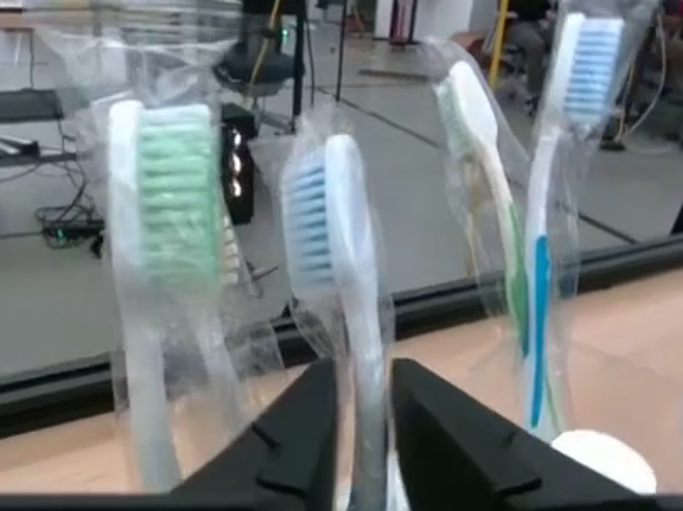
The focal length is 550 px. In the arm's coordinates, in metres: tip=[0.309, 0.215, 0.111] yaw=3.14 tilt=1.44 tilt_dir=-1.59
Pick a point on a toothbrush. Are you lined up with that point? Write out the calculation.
Toothbrush: pixel (326, 201)
Where the gripper would land if lowered straight down: (360, 377)
Offset right in the picture ~ -0.010 m
Offset up in the picture ~ 0.009 m
Picture right, in the arm's axes = (cos(yaw), sin(yaw)) = (cos(3.14), sin(3.14)) = (-1.000, 0.002)
Picture up, in the arm's axes = (-sin(yaw), cos(yaw)) = (-0.002, -1.000)
Move = offset right * picture right + offset up * picture up = -0.010 * (-1.000, 0.002) + 0.009 * (-0.002, -1.000) = (0.010, -0.009) m
Goal = tip + move = (0.309, 0.215) + (0.010, -0.009) = (0.319, 0.206) m
Length of the move = sqrt(0.010**2 + (-0.009)**2) = 0.013 m
Lined up (within 0.02 m)? 0.013 < 0.02, so yes
